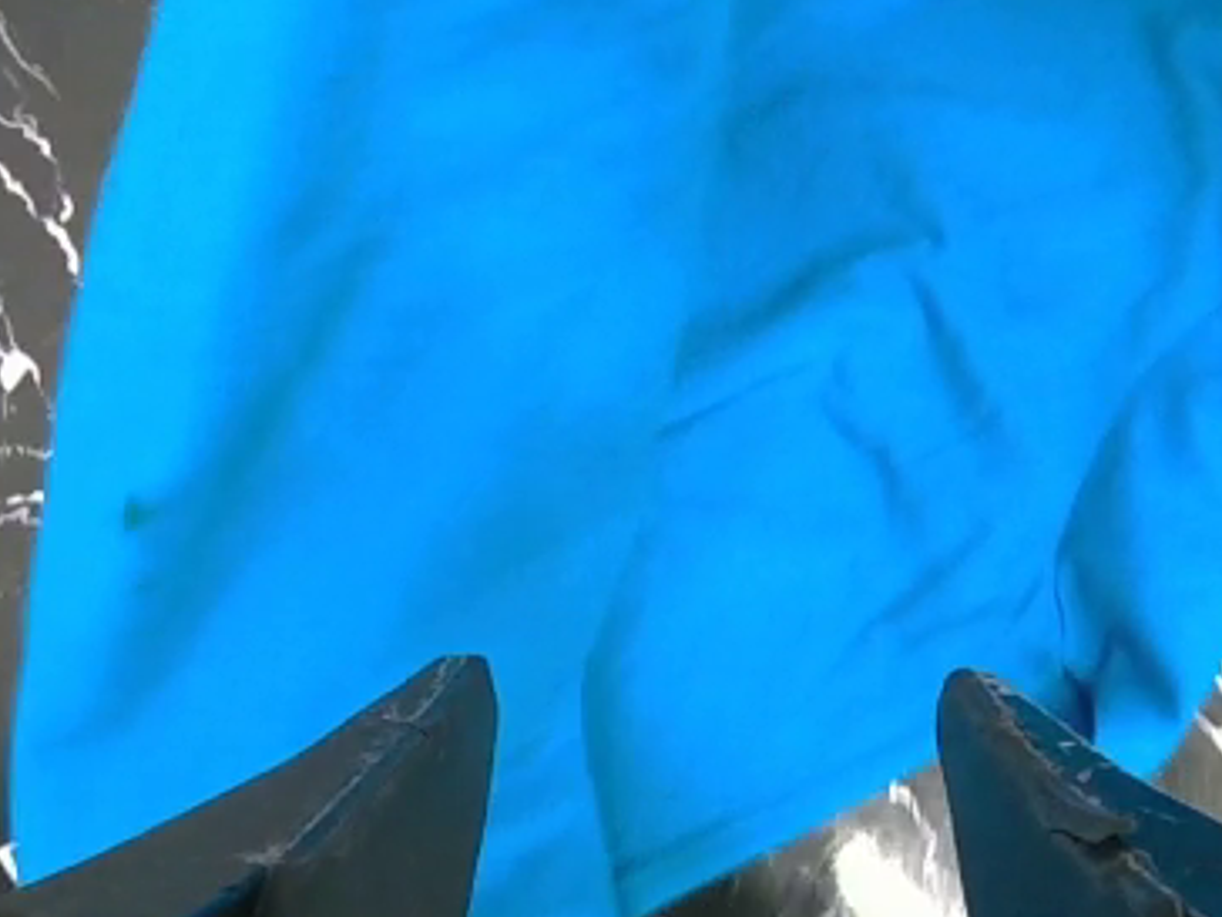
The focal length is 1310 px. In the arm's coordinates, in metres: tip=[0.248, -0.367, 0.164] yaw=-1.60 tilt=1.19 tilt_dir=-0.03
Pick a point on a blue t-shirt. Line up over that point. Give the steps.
Blue t-shirt: at (753, 226)
Where the gripper would land: (724, 843)
Error right in the image ≈ 0.007 m
Error up in the image ≈ 0.149 m
Image right, in the arm's axes = (cos(yaw), sin(yaw)) = (cos(-1.60), sin(-1.60)) = (-0.029, -1.000)
Image up, in the arm's axes = (-sin(yaw), cos(yaw)) = (1.000, -0.029)
Move = error right · image right + error up · image up = 0.007 · (-0.029, -1.000) + 0.149 · (1.000, -0.029) = (0.149, -0.011) m
Target = tip + move = (0.248, -0.367) + (0.149, -0.011) = (0.397, -0.378) m
Distance to move = √(0.149² + (-0.011)²) = 0.149 m
Lined up already (within 0.02 m)? 0.149 ≥ 0.02, so no
